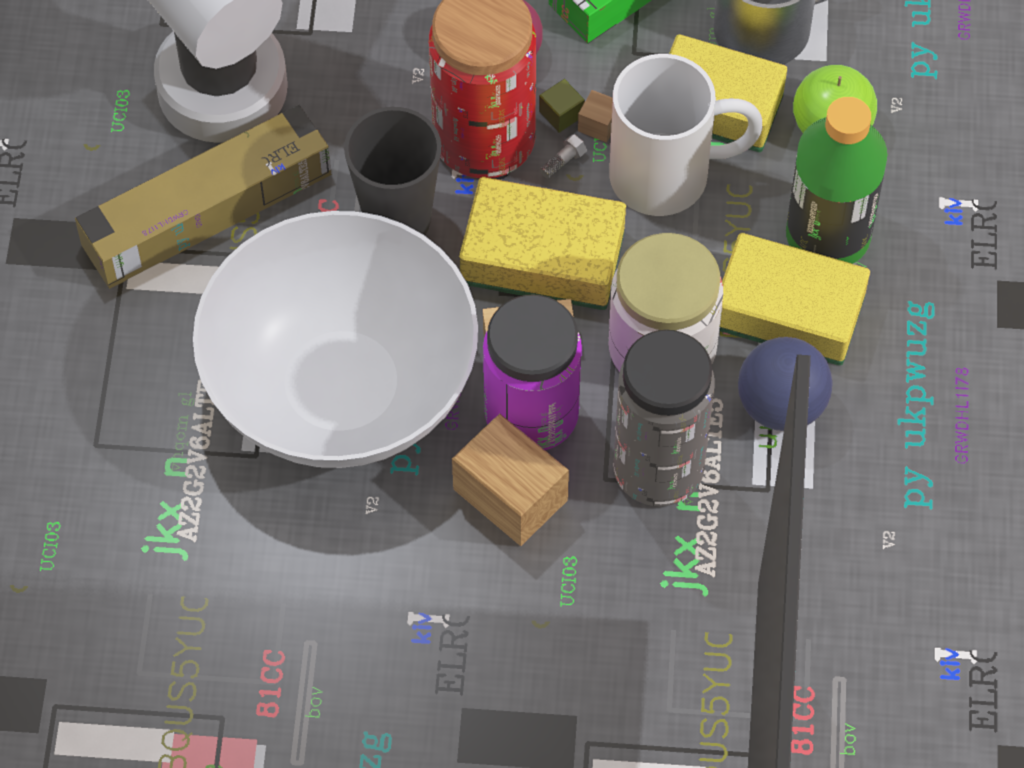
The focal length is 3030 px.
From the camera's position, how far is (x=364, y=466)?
211.9cm

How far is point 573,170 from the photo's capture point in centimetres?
223.2

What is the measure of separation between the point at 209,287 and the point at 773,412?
399 mm

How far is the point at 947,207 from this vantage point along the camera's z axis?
221.7 cm

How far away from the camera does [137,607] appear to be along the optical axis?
2.068m

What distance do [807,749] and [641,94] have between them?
1.625 feet

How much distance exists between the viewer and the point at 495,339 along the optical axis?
203.1 centimetres

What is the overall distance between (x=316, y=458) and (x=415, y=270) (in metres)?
0.178

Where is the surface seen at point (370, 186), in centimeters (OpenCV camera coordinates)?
(-9.9, -13.8, 211.4)

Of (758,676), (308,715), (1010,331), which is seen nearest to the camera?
(758,676)

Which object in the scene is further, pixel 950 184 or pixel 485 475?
pixel 950 184

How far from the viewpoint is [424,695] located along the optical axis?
2.038 metres

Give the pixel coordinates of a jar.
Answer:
[483, 84]

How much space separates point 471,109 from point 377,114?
6.6cm

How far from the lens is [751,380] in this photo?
2.090m

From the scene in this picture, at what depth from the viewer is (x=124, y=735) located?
6.643 ft

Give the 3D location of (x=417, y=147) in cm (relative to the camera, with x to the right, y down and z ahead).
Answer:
(-6.8, -16.9, 216.6)

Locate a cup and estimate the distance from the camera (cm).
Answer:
(395, 165), 219.2 cm

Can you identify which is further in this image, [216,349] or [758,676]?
[216,349]
